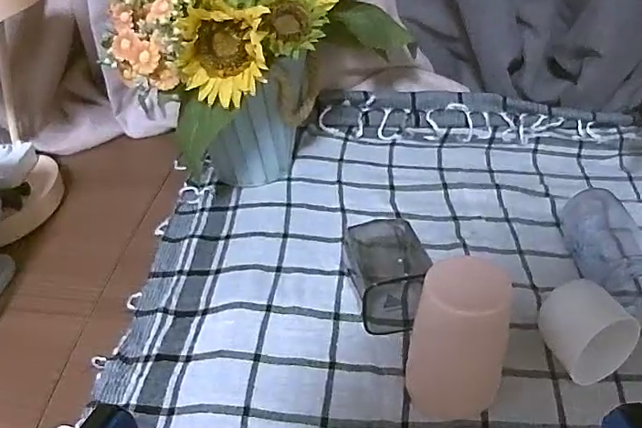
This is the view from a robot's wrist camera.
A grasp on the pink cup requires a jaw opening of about 6 cm.
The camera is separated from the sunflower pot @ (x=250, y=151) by 60 cm.
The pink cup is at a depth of 35 cm.
